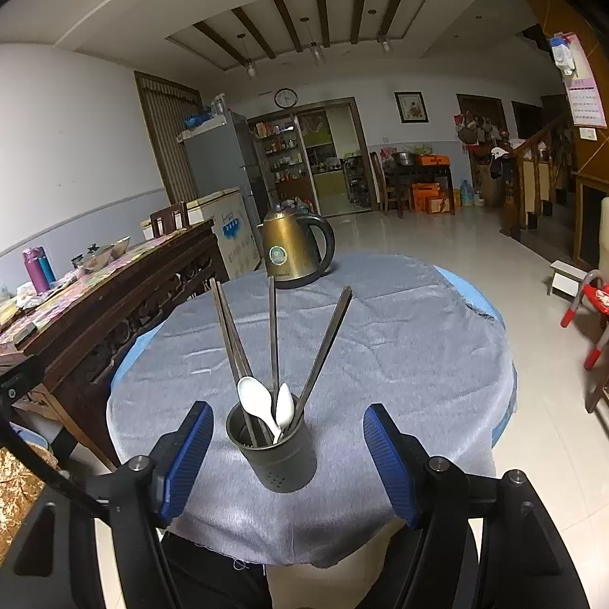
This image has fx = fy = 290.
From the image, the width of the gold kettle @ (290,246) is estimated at 19 centimetres.
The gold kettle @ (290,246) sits 74 centimetres from the camera.
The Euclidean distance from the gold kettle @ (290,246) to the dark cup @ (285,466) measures 59 centimetres.
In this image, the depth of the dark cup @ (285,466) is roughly 26 centimetres.
